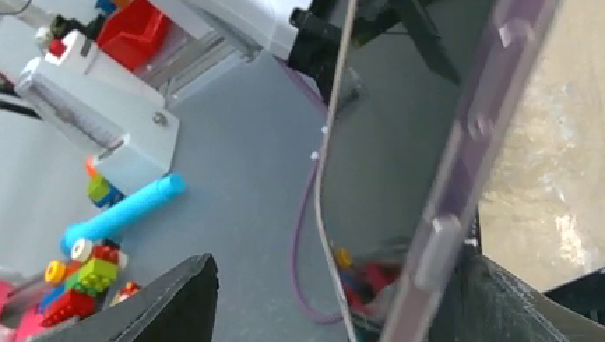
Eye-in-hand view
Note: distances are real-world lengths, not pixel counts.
The Euclidean distance from point (231, 97) to point (243, 83) measures 24 mm.
From where the picture was taken, point (16, 52) is about 2972 mm away.
The distance from the camera to point (411, 247) is 128 mm.
Comparing point (231, 97) with point (567, 168), the nearer to the camera is point (567, 168).
